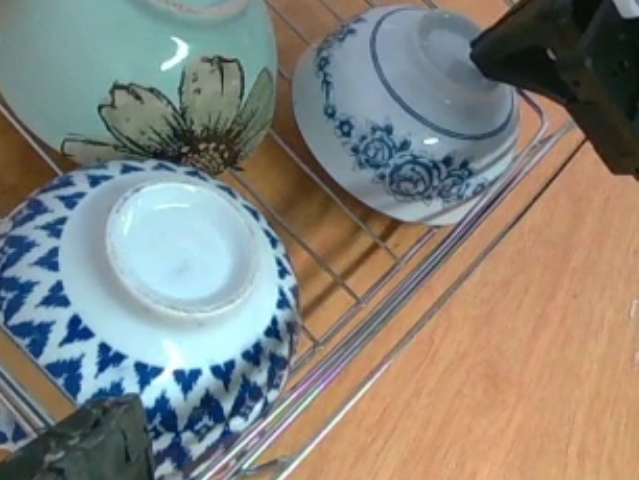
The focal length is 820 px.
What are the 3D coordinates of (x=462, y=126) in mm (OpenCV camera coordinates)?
(62, -49, 345)

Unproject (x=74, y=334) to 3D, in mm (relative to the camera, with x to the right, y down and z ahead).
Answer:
(-65, 25, 231)

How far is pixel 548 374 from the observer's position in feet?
1.30

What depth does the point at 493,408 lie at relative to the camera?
1.230 feet

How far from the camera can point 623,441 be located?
0.40 m

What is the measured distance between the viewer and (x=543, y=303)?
0.42 meters

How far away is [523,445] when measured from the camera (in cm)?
37.1

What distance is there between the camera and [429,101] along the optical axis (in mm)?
337

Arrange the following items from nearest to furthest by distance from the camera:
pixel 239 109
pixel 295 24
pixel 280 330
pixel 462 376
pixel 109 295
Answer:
pixel 109 295 < pixel 280 330 < pixel 239 109 < pixel 462 376 < pixel 295 24

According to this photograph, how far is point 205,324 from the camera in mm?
249

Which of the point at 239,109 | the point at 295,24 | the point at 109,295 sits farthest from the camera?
the point at 295,24

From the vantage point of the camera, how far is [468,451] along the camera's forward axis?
1.177 feet

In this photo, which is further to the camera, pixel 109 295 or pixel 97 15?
pixel 97 15

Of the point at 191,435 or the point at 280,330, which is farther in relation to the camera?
the point at 280,330

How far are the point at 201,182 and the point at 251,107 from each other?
2.50 inches

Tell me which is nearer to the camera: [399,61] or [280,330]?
[280,330]

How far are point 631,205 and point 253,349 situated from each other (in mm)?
318

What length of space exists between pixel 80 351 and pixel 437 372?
7.36 inches

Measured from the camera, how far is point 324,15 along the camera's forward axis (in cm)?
46.2

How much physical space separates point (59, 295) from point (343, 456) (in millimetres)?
147

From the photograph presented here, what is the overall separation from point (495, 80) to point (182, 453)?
0.672 feet

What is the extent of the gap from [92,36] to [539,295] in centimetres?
25.8

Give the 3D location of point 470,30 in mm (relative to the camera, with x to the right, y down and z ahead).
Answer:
(72, -99, 374)
